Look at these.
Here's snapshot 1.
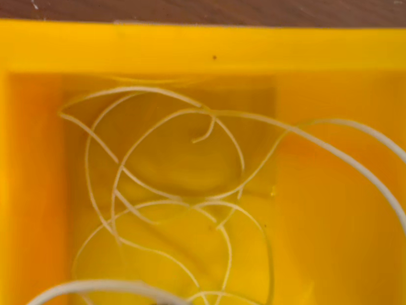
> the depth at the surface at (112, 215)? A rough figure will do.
6 in
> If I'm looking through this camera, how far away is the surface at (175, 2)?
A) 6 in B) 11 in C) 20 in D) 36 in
A
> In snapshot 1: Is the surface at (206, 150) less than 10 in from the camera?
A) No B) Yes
B
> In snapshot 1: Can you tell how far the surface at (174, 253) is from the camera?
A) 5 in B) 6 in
B
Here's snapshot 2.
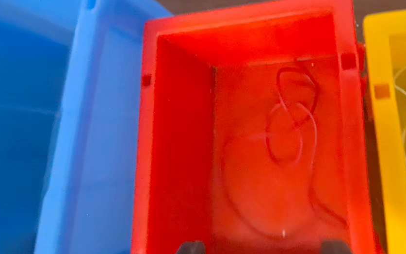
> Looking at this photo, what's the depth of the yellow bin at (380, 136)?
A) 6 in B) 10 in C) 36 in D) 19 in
A
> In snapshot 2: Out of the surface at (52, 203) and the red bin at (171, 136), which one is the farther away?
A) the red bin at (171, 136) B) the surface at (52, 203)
A
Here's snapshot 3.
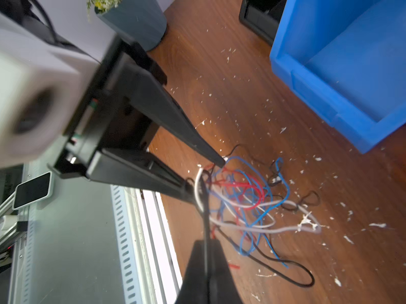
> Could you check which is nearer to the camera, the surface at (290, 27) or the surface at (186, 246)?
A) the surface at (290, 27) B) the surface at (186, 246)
A
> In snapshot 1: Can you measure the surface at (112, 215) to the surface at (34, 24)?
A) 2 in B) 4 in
B
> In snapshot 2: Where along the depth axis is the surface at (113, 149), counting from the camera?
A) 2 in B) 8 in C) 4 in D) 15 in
B
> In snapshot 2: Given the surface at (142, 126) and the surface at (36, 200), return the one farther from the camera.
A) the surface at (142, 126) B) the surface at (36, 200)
B
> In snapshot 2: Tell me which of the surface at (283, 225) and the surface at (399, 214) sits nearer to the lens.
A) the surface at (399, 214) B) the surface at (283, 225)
A
